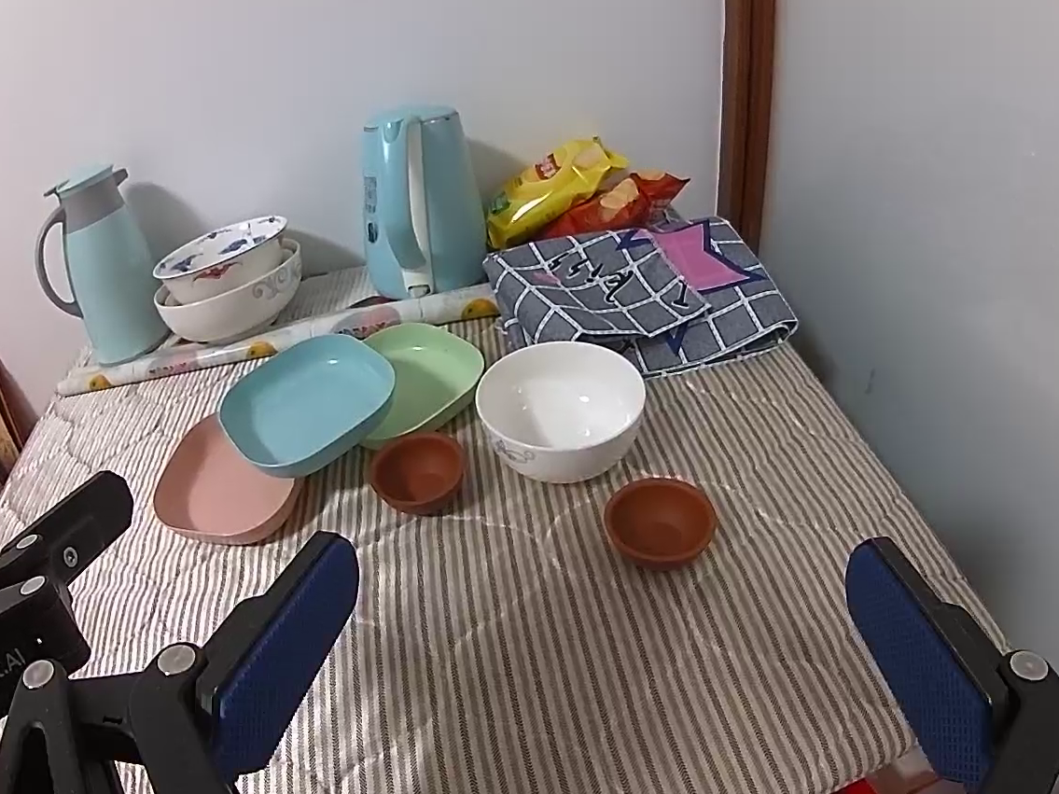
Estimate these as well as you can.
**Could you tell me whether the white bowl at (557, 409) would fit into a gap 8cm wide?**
No.

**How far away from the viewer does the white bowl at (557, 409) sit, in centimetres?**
I'd estimate 45.2cm.

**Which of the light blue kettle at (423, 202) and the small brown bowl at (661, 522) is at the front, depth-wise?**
The closer one is the small brown bowl.

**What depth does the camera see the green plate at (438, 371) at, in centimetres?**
It's roughly 51.6cm from the lens.

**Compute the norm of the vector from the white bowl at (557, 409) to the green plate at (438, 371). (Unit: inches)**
~5.3in

